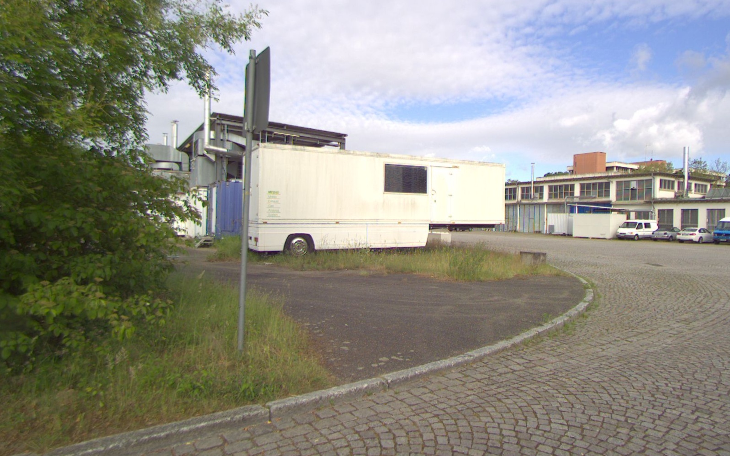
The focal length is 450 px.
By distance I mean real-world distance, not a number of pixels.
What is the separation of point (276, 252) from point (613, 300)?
9516 millimetres

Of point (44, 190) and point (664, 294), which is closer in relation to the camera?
point (44, 190)

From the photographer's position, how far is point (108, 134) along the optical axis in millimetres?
4860

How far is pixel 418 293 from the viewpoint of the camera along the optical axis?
859 centimetres

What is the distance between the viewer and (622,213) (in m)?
49.1

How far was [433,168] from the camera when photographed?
17146 millimetres

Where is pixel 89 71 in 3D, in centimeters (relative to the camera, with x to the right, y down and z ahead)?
(-255, -140, 420)

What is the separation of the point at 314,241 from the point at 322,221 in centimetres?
72

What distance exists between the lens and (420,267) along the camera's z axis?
12488mm

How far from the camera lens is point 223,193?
807 inches

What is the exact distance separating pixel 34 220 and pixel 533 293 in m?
8.03

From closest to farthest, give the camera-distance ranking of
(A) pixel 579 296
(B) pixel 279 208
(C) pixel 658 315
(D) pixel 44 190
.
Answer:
(D) pixel 44 190 → (C) pixel 658 315 → (A) pixel 579 296 → (B) pixel 279 208

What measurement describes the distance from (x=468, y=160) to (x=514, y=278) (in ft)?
26.0

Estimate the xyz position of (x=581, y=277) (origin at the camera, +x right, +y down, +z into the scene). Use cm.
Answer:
(563, 122, 1161)

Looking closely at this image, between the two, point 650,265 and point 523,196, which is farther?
point 523,196

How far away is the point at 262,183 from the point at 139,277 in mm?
8627

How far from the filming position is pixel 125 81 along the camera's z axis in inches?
215

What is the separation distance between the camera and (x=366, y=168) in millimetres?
15823

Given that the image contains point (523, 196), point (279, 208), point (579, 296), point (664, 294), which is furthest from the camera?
point (523, 196)

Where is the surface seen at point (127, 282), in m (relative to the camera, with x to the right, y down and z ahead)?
(-2.63, 0.57, 5.07)

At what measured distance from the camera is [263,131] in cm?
2738

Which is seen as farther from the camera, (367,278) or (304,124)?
(304,124)

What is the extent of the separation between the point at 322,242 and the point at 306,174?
222 centimetres
